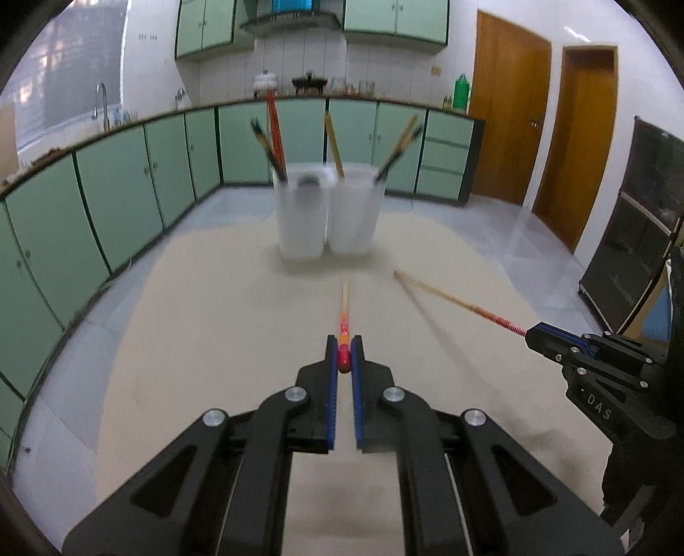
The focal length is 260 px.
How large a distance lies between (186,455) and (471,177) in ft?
7.37

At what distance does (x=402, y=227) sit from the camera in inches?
19.35

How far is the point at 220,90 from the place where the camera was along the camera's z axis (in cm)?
195.9

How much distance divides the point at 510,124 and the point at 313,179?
273.6cm

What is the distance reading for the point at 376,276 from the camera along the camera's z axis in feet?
1.20

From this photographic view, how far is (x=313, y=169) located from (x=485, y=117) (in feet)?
8.34

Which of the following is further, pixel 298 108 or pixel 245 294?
pixel 298 108

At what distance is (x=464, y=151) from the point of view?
1.70 metres

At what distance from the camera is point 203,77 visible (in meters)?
1.85

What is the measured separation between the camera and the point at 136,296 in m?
0.97

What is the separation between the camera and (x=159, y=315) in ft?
0.91

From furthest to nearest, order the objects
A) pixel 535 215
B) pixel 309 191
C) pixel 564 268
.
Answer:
pixel 535 215
pixel 564 268
pixel 309 191

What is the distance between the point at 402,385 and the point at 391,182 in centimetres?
196.2

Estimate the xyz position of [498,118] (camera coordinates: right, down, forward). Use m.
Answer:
(1.523, -1.589, 1.882)

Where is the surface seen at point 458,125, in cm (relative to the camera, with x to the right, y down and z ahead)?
(86.2, -115.8, 157.9)

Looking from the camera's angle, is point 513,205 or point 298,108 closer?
point 298,108

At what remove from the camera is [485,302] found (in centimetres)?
33.3

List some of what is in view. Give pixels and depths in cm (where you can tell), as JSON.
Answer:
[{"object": "bench", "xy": [205, 325], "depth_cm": 27.5}, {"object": "pale tiled floor", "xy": [449, 223]}, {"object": "brown wooden door", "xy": [509, 111], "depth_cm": 180.7}]
